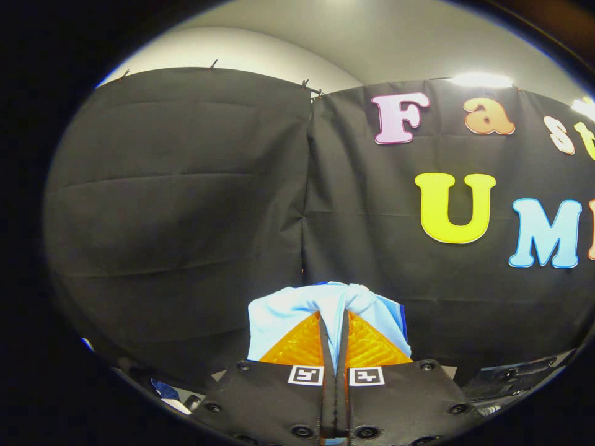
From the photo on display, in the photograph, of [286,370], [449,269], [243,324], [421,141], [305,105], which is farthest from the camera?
[305,105]

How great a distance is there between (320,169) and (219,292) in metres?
0.746

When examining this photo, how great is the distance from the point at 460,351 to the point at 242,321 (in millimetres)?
958

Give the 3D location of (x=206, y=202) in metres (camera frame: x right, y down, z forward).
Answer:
(-0.345, -0.090, 0.709)

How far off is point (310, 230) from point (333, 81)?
1.866 m

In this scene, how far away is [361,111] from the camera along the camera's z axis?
82.6 cm

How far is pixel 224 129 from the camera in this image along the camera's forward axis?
29.31 inches

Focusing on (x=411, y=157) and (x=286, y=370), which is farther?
(x=411, y=157)

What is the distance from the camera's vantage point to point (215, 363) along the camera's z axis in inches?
25.68

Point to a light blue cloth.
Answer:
(286, 313)

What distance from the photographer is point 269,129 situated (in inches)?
34.10

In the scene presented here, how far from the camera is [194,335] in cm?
64.2

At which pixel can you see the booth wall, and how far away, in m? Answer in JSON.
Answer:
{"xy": [186, 205], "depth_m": 0.663}

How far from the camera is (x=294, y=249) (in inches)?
34.66

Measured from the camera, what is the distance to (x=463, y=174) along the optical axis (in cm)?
56.6

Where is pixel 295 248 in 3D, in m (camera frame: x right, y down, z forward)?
(-0.012, 0.125, 0.885)

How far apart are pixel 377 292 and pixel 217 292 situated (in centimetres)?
65.4

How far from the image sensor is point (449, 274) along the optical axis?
0.588 m

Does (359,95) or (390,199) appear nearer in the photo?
(390,199)
